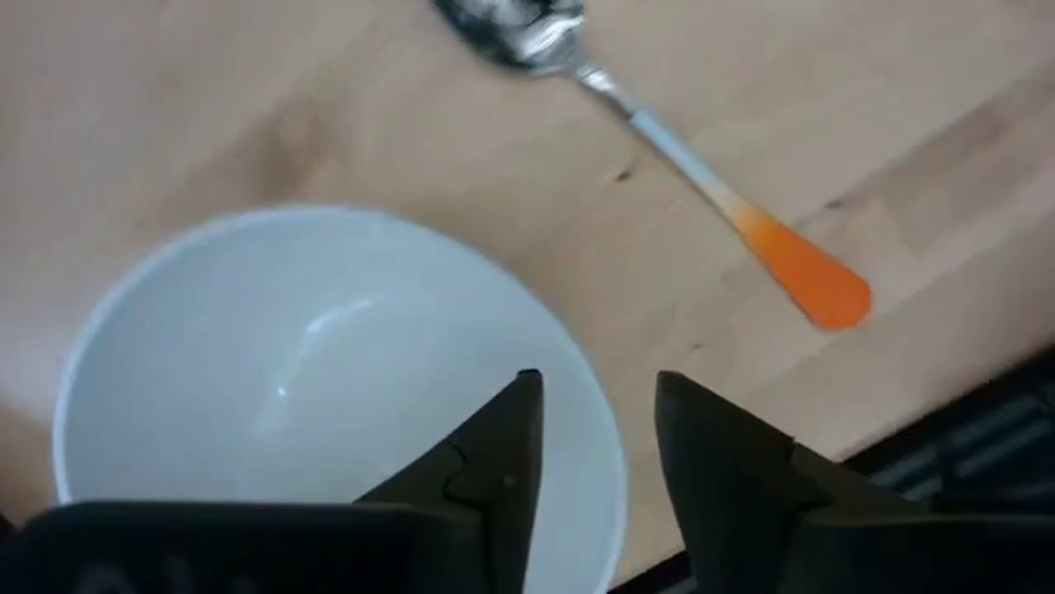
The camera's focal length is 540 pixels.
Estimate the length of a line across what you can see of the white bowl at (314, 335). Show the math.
Real size ~ 13.1 cm
Edges: (84, 330), (616, 433)
Apparent size = sqrt((616 - 84)**2 + (433 - 330)**2) = 542 px
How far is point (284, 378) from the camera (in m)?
0.201
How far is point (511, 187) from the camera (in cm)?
19.3
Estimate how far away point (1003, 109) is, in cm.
18.8
